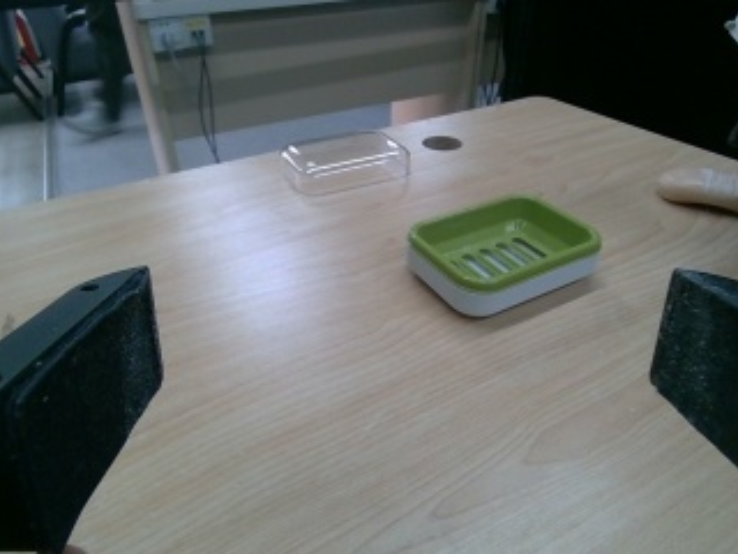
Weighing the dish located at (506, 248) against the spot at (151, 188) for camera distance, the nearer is the dish located at (506, 248).
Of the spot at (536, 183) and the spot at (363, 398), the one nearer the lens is the spot at (363, 398).
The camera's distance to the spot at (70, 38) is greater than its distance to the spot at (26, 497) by 273.4 cm.
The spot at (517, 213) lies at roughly 42.6 cm from the camera.
